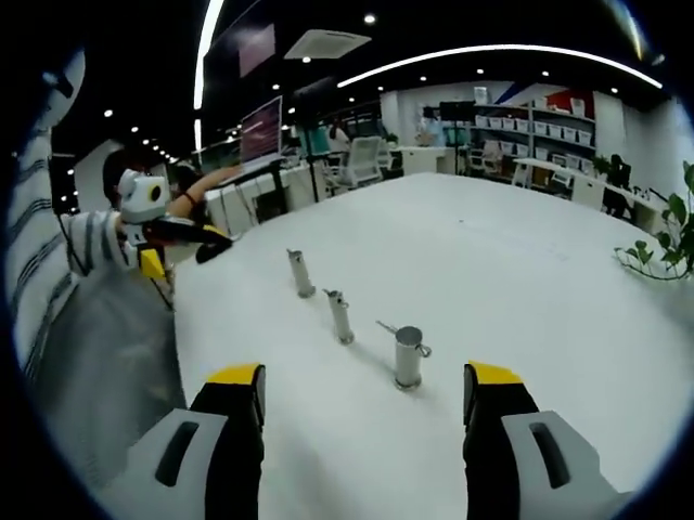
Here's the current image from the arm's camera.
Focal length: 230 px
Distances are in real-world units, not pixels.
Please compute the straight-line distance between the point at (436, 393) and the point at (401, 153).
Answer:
3791 mm.
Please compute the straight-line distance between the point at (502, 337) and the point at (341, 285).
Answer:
226 mm.
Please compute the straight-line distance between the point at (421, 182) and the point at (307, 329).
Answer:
813 mm.
